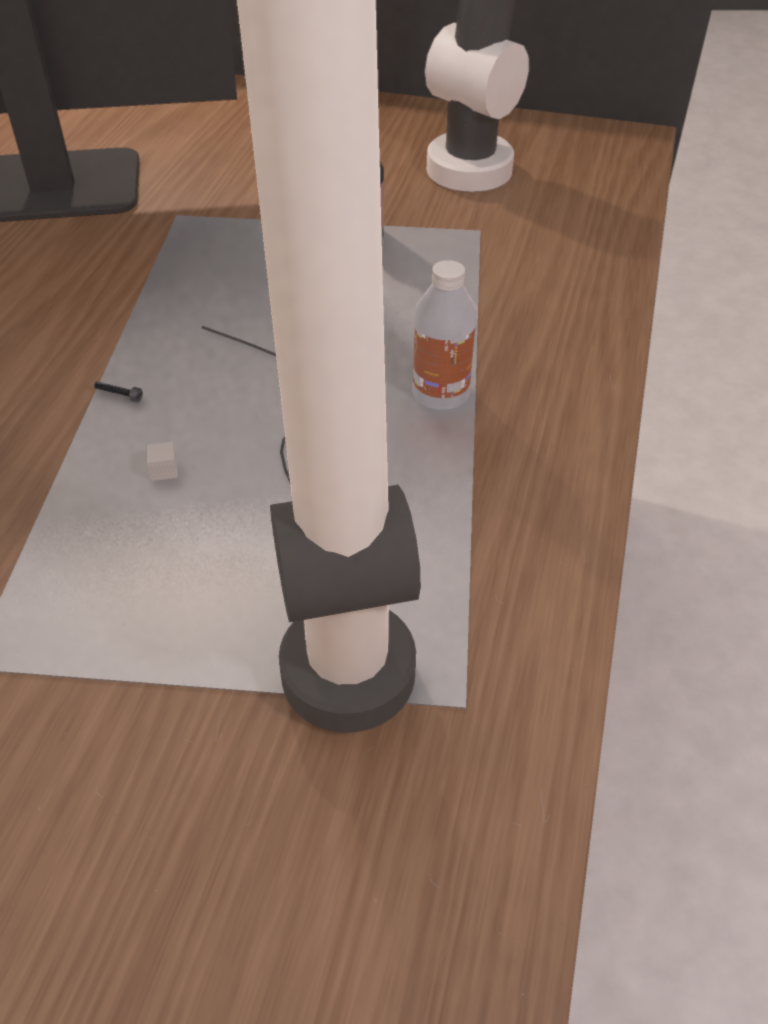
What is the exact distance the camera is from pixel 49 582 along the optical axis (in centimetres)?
79.8

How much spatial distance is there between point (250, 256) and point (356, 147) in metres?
0.742

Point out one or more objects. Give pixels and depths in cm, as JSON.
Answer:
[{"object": "bolt", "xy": [131, 393], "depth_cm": 94.8}]

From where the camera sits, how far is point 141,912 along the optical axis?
0.614 m

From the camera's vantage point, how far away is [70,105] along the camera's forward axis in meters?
1.187

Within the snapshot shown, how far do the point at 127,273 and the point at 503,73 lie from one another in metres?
0.524

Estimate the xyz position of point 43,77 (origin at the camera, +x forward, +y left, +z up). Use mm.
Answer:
(1133, 412, 525)

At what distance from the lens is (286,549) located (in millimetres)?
584

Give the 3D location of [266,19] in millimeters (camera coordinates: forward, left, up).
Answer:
(397, 50, 209)

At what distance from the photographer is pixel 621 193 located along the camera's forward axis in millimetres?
1261

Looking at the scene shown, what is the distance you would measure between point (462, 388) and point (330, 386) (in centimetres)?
45.1

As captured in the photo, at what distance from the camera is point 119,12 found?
1118mm

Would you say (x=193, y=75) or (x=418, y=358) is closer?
(x=418, y=358)

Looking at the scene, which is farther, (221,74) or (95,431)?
(221,74)

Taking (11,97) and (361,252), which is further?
(11,97)

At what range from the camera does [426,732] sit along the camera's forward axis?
0.705 metres

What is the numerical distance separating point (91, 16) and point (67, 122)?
30.6cm

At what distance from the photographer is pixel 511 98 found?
3.938 feet
